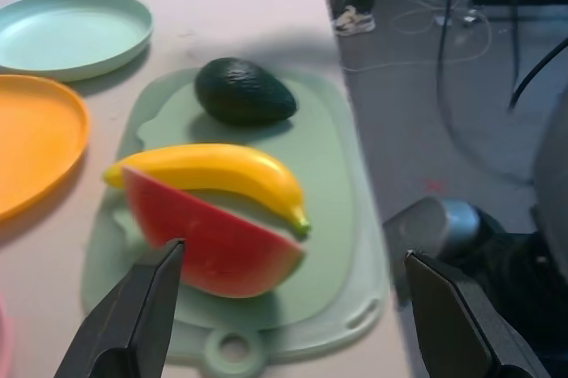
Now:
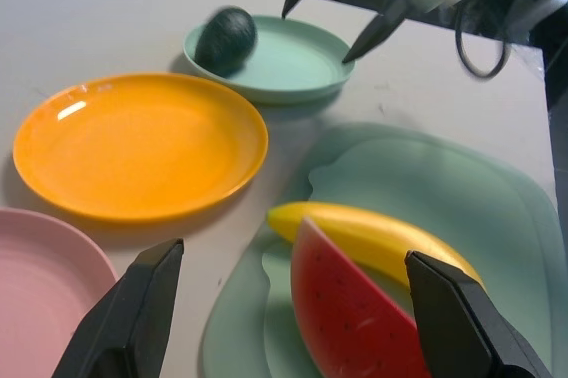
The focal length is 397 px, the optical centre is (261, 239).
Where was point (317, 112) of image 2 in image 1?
[133, 73]
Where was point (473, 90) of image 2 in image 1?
[266, 16]
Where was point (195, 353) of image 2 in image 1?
[79, 308]
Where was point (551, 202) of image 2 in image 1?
[344, 94]
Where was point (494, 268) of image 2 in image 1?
[306, 158]
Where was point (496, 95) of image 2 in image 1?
[286, 15]
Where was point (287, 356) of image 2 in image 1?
hidden
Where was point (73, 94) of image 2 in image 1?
out of view
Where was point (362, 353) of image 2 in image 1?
[198, 249]
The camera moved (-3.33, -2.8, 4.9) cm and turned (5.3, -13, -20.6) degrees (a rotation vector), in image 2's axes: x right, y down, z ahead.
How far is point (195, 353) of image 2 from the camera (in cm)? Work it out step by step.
Match in image 1: (79, 308)
Lens distortion: small
Without the rotation = (79, 308) rotated by (-5.3, 13, 20.6) degrees = (158, 290)
Shift in y = 290 - 353 = -63 px
Pixels from centre = 290 - 239 = 51 px
Depth = (focal length · move down - pixels from centre · move ahead) / shift = (397 · (-2.8) - 51 · 4.9) / (-63) = (-1111.6 - 249.9) / (-63) = -1361.5 / (-63) = 21.6 cm
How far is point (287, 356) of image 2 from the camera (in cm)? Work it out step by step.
Match in image 1: hidden, so can't triangulate
Estimated depth ≈ 20.7 cm
